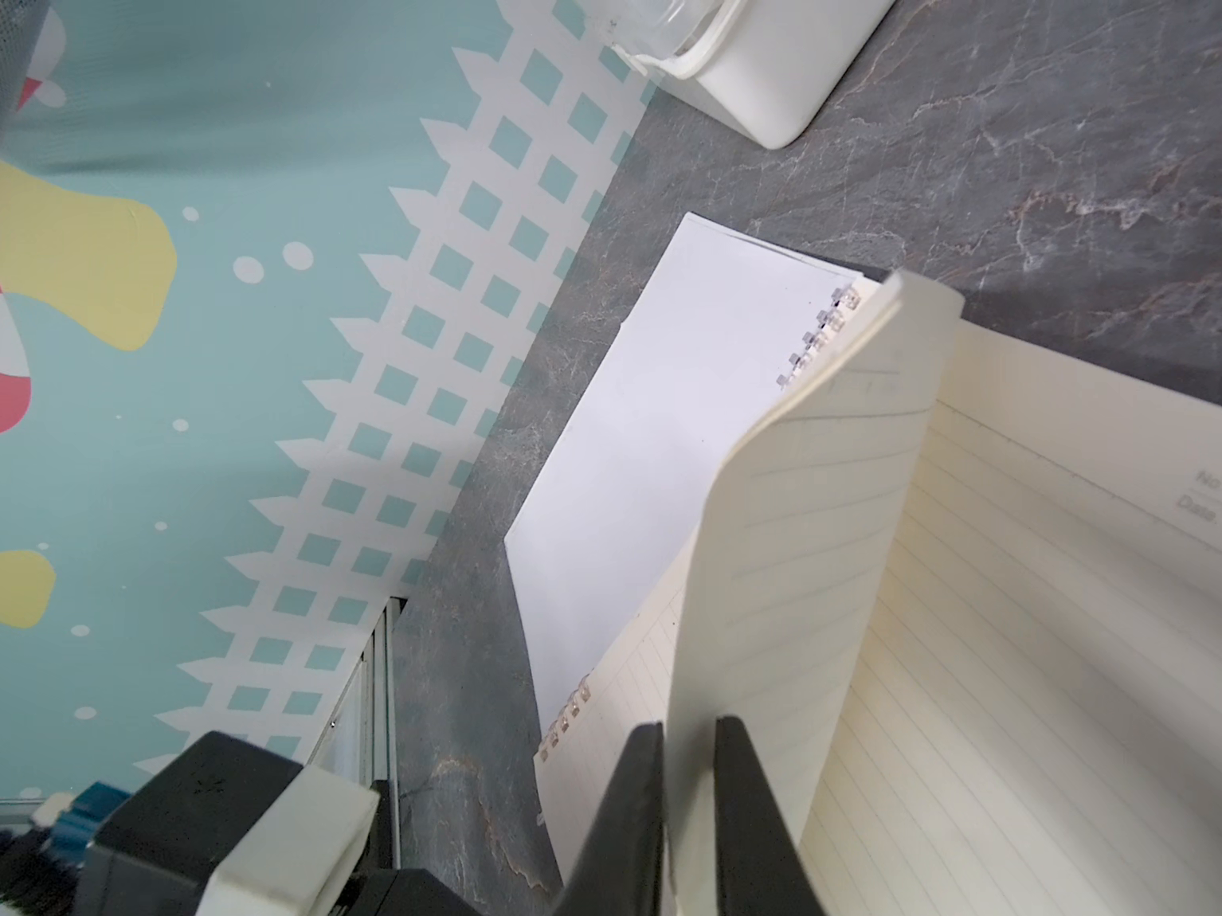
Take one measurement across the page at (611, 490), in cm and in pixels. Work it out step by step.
Real span ≈ 26.3 cm
Opposite edges: (523, 626), (772, 246)
Apparent span = √((772 - 523)² + (626 - 246)²) = 454 px
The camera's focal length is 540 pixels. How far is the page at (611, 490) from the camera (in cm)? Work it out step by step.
Distance from the camera = focal length · real span / apparent span = 540 · 26.3 / 454 = 31.3 cm
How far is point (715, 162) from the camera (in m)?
0.360
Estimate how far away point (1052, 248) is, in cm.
16.9
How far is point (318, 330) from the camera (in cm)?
47.7
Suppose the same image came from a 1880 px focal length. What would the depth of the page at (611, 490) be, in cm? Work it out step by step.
Distance from the camera = focal length · real span / apparent span = 1880 · 26.3 / 454 = 108.9 cm
